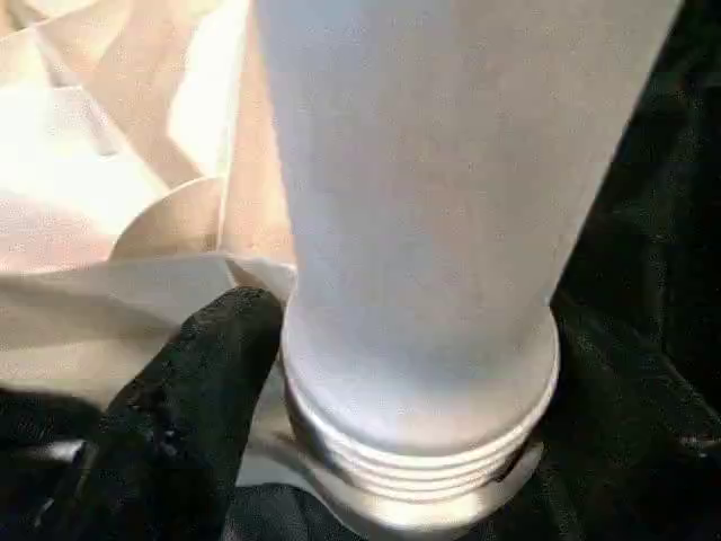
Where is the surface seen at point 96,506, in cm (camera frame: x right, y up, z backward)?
(-3.3, -2.9, -5.5)

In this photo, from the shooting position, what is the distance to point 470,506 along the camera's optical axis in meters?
0.08

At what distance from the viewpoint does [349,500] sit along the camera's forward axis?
0.08 m

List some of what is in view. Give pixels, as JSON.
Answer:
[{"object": "upright leg", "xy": [451, 203]}]

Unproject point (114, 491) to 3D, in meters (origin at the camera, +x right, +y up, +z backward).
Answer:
(-0.032, -0.028, -0.057)

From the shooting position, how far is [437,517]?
8.0 centimetres

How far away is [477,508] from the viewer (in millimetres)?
79

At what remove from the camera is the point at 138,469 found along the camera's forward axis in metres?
0.06

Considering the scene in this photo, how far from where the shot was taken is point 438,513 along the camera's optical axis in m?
0.08

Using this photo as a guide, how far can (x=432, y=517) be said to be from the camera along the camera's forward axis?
0.261 ft

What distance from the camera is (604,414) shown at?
0.07m
